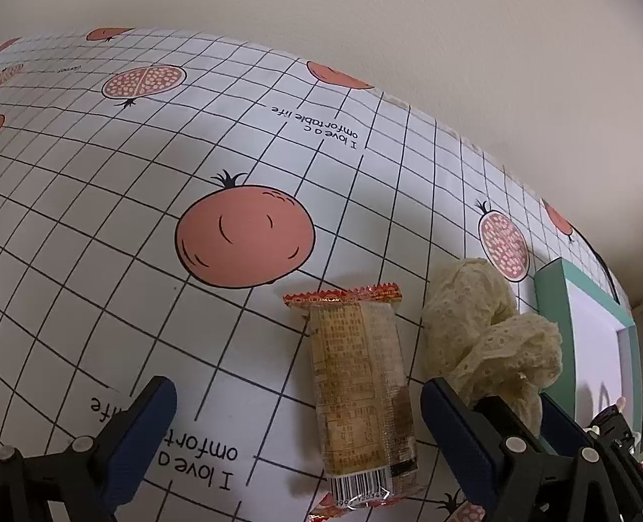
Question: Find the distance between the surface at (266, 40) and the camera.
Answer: ~274 mm

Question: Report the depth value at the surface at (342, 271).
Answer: ~157 mm

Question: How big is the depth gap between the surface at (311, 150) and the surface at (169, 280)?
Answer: ~66 mm

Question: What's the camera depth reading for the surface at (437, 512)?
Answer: ~109 mm

